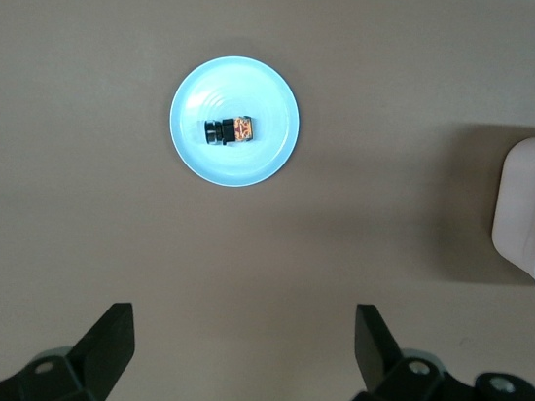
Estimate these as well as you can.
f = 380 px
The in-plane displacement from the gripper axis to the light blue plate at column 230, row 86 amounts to 1.8 in to the left and 6.6 in up.
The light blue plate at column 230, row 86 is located 17.1 in from the end effector's fingertips.
